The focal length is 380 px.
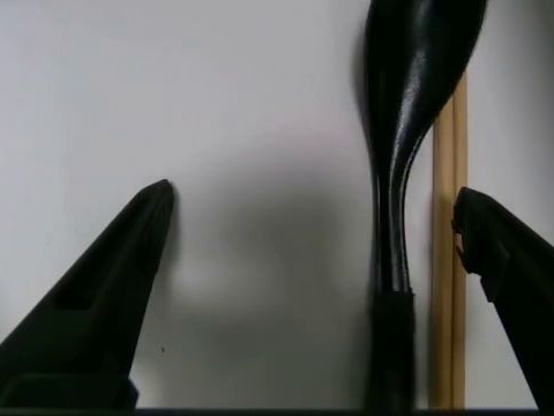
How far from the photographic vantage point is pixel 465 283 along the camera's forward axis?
14.1cm

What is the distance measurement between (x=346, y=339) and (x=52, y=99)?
13.5 centimetres

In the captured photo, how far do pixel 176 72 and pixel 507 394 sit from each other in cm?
18.5

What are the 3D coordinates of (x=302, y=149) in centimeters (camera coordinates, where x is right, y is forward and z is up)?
(1.0, 14.1, 2.2)

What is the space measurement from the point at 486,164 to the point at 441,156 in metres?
0.02

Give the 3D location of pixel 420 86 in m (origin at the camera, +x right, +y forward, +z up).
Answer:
(0.048, 0.123, 0.041)

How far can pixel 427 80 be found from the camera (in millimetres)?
123

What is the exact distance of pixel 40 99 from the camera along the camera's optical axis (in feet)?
0.42

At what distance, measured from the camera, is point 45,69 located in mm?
127

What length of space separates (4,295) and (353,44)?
0.495 feet

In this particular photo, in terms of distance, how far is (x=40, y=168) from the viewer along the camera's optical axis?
127 mm

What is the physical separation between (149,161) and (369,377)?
116 mm

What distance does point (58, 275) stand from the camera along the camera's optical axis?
12.7 cm

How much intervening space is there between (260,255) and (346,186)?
4.2 cm

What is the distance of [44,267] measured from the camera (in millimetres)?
126

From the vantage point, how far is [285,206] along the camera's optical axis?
141 mm

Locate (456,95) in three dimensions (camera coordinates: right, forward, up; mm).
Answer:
(69, 141, 43)

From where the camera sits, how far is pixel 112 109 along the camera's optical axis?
13.1 centimetres
